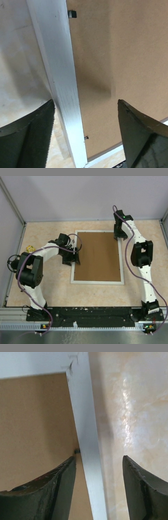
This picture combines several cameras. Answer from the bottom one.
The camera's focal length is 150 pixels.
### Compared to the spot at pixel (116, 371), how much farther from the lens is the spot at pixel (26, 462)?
Close to 1.6 in.

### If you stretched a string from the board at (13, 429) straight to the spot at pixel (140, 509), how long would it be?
About 5.3 in.

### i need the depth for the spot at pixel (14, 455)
Close to 6.7 in.

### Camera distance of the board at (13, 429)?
It's 6.2 in away.

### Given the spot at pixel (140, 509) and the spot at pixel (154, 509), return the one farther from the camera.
The farther one is the spot at pixel (140, 509).

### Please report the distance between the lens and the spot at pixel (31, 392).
Maybe 5.6 in.

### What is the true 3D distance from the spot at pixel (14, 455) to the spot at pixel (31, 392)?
Around 2.8 in.

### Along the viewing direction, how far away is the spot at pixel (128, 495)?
Close to 4.6 in.

